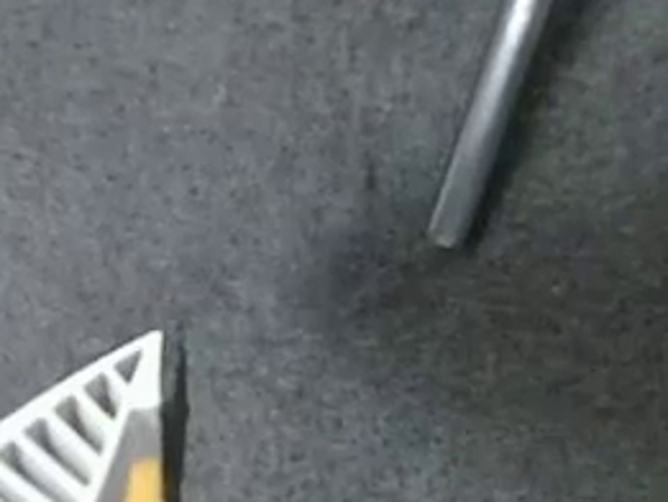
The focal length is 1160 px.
Prompt: For this image, determine the depth of the point at (226,44).
[1] 5.4 inches
[2] 1.4 inches
[3] 2.8 inches
[4] 10.5 inches
Response: 1

Prompt: For this image, determine the depth of the point at (70,487).
[1] 18.4 inches
[2] 8.6 inches
[3] 4.0 inches
[4] 39.7 inches
Response: 3

Prompt: For this image, determine the depth of the point at (444,285).
[1] 1.8 inches
[2] 3.1 inches
[3] 1.0 inches
[4] 5.4 inches
Response: 4

Prompt: For this image, determine the depth of the point at (19,14).
[1] 9.5 inches
[2] 5.6 inches
Response: 2

